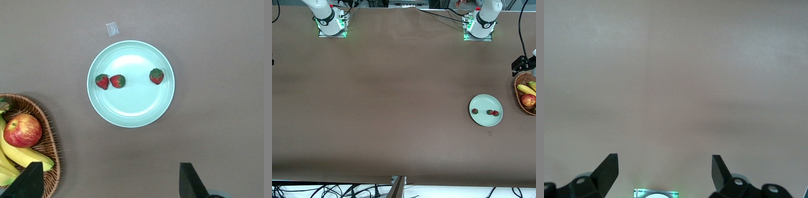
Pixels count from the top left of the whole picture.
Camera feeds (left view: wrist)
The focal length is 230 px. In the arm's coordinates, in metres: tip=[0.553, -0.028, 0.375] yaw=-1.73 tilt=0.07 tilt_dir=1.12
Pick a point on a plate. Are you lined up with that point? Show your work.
Plate: pixel (130, 108)
Where the gripper would land: (132, 95)
Error right in the picture ≈ -0.005 m
Error up in the picture ≈ -0.030 m
Picture right, in the arm's axes = (cos(yaw), sin(yaw)) = (cos(-1.73), sin(-1.73)) = (-0.159, -0.987)
Picture up, in the arm's axes = (-sin(yaw), cos(yaw)) = (0.987, -0.159)
Move = error right · picture right + error up · picture up = -0.005 · (-0.159, -0.987) + (-0.030) · (0.987, -0.159) = (-0.029, 0.010) m
Goal = tip + move = (0.553, -0.028) + (-0.029, 0.010) = (0.524, -0.018) m
Distance to move = √((-0.029)² + 0.010²) = 0.031 m
Lined up (within 0.02 m)? 0.031 ≥ 0.02, so no
